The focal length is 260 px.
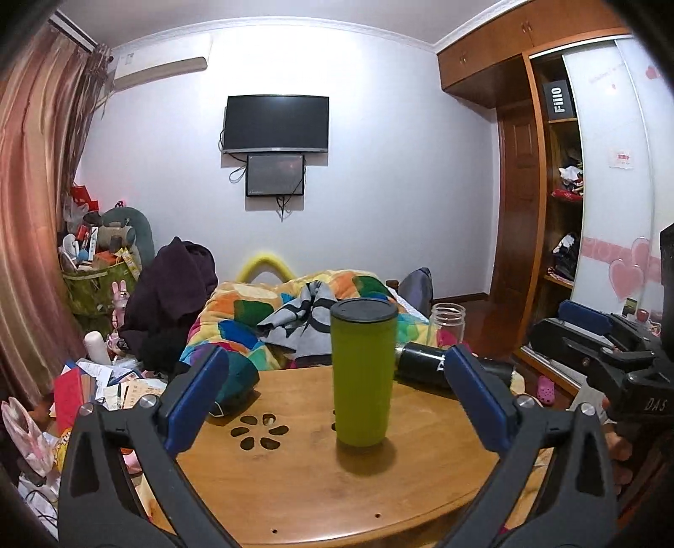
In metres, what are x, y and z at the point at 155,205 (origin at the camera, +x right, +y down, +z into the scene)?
(-1.346, -0.495, 1.526)

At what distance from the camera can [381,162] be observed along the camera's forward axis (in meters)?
1.879

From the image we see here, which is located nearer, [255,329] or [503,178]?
[255,329]

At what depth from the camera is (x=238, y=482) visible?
19.8 cm

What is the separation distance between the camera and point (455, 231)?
221.5 cm

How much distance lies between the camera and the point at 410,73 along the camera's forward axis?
1716 millimetres

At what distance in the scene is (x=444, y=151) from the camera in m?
1.990

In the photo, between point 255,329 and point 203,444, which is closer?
point 203,444

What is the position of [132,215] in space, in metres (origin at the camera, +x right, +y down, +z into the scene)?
(-1.470, -0.408, 1.398)

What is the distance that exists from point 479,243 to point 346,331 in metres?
2.569

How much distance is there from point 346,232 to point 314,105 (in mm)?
1005

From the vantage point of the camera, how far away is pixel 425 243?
2159 mm

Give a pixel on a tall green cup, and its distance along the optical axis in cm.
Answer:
(363, 375), 22.9 cm

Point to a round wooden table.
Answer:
(303, 498)

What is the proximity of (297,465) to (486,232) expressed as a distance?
2.704 m

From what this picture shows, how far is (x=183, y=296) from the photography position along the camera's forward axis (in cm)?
86.7

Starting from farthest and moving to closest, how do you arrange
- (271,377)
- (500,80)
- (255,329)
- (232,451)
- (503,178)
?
(503,178), (500,80), (255,329), (271,377), (232,451)

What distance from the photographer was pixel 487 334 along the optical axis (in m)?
1.809

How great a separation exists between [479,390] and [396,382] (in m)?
0.359
